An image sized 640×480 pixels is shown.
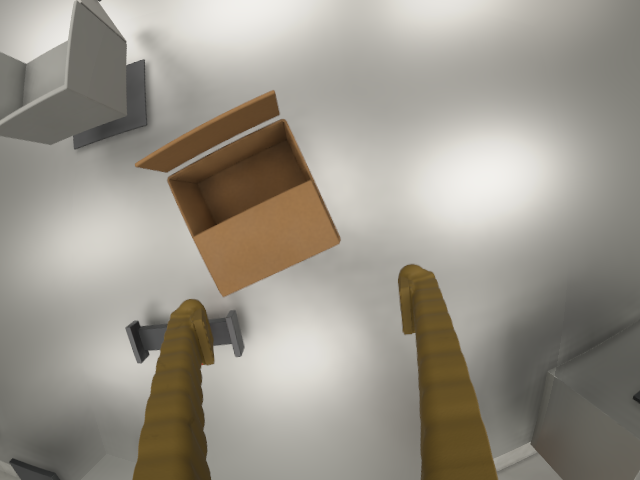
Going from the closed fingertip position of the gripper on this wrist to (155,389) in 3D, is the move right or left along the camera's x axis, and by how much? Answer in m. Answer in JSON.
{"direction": "left", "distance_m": 0.056}

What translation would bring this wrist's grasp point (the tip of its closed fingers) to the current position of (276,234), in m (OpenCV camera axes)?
(-0.043, -0.058, 0.170)

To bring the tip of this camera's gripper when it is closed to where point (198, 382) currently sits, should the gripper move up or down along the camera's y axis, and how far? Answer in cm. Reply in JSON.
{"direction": "down", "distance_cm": 2.1}

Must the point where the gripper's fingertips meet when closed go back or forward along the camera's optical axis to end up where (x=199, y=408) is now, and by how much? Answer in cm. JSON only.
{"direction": "back", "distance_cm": 11.0}

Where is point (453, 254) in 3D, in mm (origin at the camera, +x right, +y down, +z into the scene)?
(253, 28, 563)

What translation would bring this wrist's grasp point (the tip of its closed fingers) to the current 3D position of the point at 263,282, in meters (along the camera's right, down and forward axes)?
(-0.087, 0.024, 0.318)

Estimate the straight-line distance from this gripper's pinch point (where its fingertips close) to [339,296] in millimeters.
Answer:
337

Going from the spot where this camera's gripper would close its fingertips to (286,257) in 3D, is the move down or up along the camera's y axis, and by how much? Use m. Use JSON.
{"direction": "up", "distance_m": 0.028}

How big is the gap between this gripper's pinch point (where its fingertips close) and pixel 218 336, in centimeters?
35.6

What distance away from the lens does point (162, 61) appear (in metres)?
0.480

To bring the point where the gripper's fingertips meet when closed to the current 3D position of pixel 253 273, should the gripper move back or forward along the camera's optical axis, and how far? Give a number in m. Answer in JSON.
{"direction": "forward", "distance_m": 0.174}

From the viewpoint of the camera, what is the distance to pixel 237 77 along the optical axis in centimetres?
49.6

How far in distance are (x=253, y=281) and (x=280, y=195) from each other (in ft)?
0.382

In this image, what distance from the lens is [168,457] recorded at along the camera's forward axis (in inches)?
2.73

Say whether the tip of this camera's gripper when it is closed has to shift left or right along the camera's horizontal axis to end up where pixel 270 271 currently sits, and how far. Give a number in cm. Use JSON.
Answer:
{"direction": "left", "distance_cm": 5.2}

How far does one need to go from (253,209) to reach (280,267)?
0.082 metres

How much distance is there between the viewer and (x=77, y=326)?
53.2cm

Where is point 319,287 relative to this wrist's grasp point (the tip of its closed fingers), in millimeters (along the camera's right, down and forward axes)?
(11, 33, 326)

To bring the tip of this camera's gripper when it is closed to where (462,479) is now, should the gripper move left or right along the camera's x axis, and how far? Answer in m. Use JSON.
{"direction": "right", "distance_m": 0.044}

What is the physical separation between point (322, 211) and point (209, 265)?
0.163 m
